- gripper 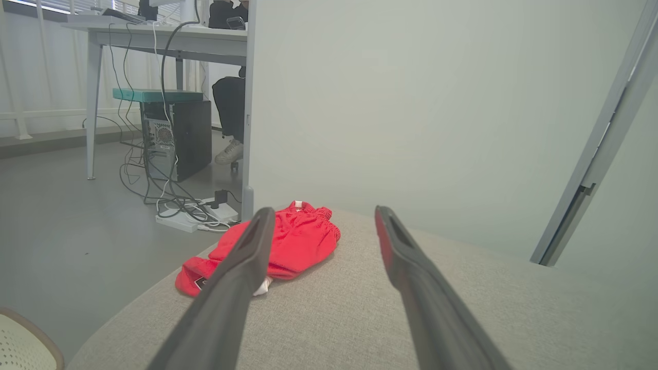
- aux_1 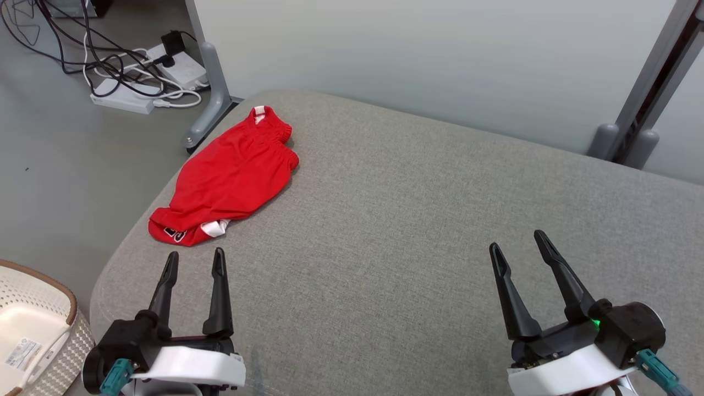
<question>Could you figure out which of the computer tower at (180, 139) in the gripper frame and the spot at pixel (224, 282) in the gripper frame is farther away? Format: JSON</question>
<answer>{"estimate": "computer tower at (180, 139) in the gripper frame"}</answer>
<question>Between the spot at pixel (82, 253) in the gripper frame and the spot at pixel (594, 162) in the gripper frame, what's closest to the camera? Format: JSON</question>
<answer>{"estimate": "spot at pixel (594, 162) in the gripper frame"}</answer>
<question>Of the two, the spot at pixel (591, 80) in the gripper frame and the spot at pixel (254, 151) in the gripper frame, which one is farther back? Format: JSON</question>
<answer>{"estimate": "spot at pixel (254, 151) in the gripper frame"}</answer>
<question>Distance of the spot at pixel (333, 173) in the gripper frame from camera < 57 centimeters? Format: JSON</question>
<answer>{"estimate": false}</answer>
